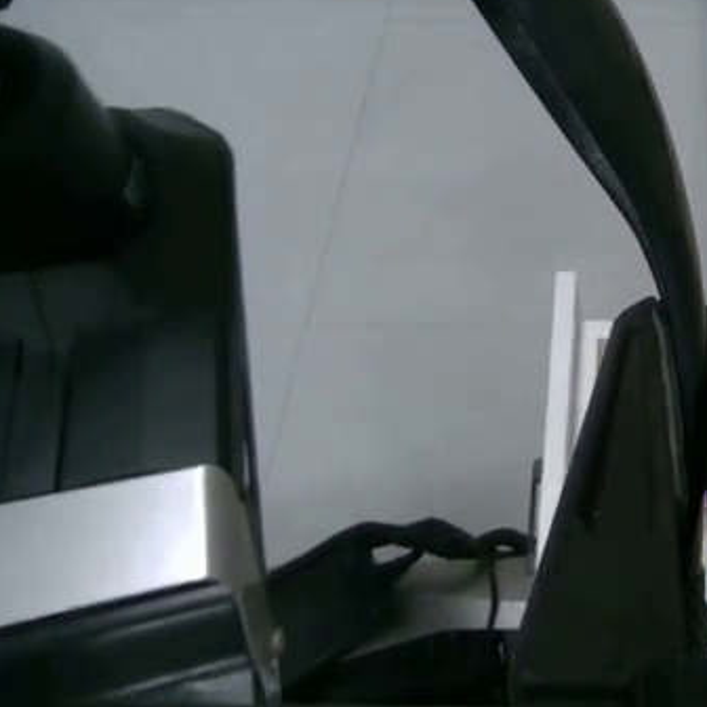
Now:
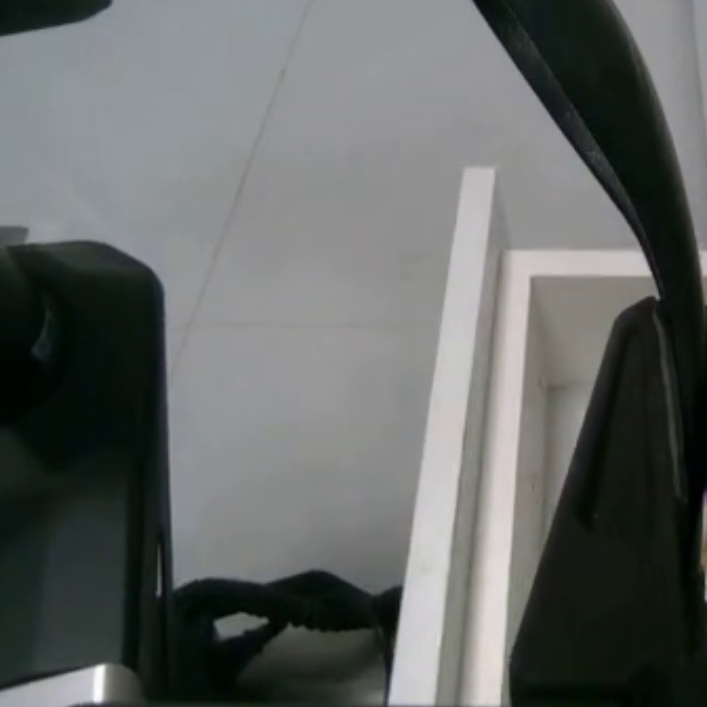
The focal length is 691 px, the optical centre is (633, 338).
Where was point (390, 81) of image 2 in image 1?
[454, 105]
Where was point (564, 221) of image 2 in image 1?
[605, 234]
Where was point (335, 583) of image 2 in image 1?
[449, 527]
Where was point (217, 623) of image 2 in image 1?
[375, 551]
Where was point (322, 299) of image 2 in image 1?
[412, 301]
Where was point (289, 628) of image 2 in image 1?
[425, 555]
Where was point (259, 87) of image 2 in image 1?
[344, 112]
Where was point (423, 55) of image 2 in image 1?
[481, 81]
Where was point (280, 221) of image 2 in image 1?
[372, 234]
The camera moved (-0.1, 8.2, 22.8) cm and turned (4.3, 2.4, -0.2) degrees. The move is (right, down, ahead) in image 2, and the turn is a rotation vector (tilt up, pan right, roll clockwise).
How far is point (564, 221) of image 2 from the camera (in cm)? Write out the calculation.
Same point in image 1: (605, 234)
Lens distortion: small
Without the rotation = (605, 234) rotated by (-4.3, -2.4, 0.2) degrees = (577, 286)
Shift in y = 286 − 221 = 65 px
Pixels from centre = 286 − 338 = -52 px
Depth = (focal length × move down − pixels from centre × move ahead) ÷ shift = (691 × 8.2 − (-52) × 22.8) ÷ 65 = (5666.2 − (-1185.6)) ÷ 65 = 6851.8 ÷ 65 = 105.4 cm
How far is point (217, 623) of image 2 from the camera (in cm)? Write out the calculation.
Same point in image 1: (375, 551)
Lens distortion: small
Without the rotation = (375, 551) rotated by (-4.3, -2.4, 0.2) degrees = (333, 612)
Shift in x = 333 − 217 = 116 px
Pixels from centre = 333 − 633 = -300 px
Depth = (focal length × move right − pixels from centre × move ahead) ÷ shift = (691 × (-0.1) − (-300) × 22.8) ÷ 116 = (-69.1 − (-6840)) ÷ 116 = 6770.9 ÷ 116 = 58.4 cm
